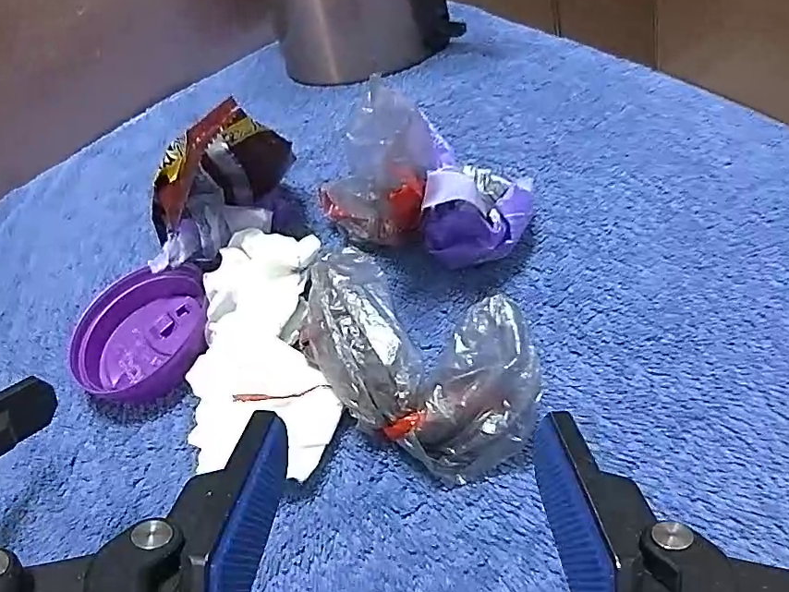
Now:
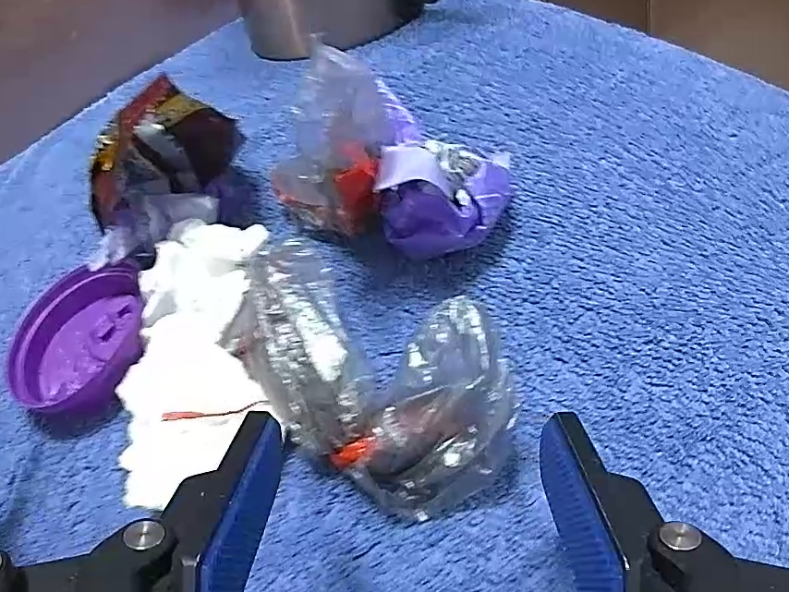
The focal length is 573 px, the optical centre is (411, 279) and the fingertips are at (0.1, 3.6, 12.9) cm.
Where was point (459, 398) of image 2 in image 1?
[497, 376]
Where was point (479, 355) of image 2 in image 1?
[513, 341]
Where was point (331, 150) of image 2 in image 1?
[385, 172]
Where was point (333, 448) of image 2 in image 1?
[387, 422]
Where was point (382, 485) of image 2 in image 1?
[429, 452]
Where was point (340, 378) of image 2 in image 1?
[396, 362]
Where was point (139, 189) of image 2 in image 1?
[200, 201]
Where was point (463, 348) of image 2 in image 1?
[500, 337]
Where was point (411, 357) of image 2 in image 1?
[456, 345]
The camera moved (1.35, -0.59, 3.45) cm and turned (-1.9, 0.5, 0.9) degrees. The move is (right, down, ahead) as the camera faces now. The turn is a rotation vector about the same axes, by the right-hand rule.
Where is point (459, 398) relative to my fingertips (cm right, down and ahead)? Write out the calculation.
Match in image 1: (497, 376)
Lens distortion: small
With the camera's turn undone = (497, 376) rotated by (1.9, -0.5, -0.9) degrees = (493, 355)
Shift in y = 355 − 398 = -43 px
Pixels from centre = 355 − 279 = 76 px
Depth = (focal length × move down − pixels from centre × move ahead) / shift = (573 × (-0.59) − 76 × 3.45) / (-43) = (-338.07 − 262.2) / (-43) = -600.27 / (-43) = 14.0 cm
Right of the camera = (x − centre x) × depth / focal length = (459 − 411) × 14.0 / 573 = 1.2 cm
Down from the camera = (y − centre y) × depth / focal length = (398 − 279) × 14.0 / 573 = 2.9 cm
From the fingertips = (right, down, depth) − fingertips = (1.2, 2.9, 14.0) − (0.1, 3.6, 12.9) = (1.1, -0.7, 1.1) cm
Would closing now pinch that exact spot? maybe
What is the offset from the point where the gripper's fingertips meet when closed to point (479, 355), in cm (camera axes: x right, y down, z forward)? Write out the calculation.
Match in image 1: (513, 341)
Lens distortion: small
With the camera's turn undone = (513, 341) rotated by (1.9, -0.5, -0.9) degrees = (508, 320)
Shift in y = 320 − 355 = -35 px
Pixels from centre = 320 − 279 = 41 px
Depth = (focal length × move down − pixels from centre × move ahead) / shift = (573 × (-0.59) − 41 × 3.45) / (-35) = (-338.07 − 141.45) / (-35) = -479.52 / (-35) = 13.7 cm
Right of the camera = (x − centre x) × depth / focal length = (479 − 411) × 13.7 / 573 = 1.6 cm
Down from the camera = (y − centre y) × depth / focal length = (355 − 279) × 13.7 / 573 = 1.8 cm
From the fingertips = (right, down, depth) − fingertips = (1.6, 1.8, 13.7) − (0.1, 3.6, 12.9) = (1.5, -1.8, 0.8) cm
Would closing now pinch that exact spot? maybe
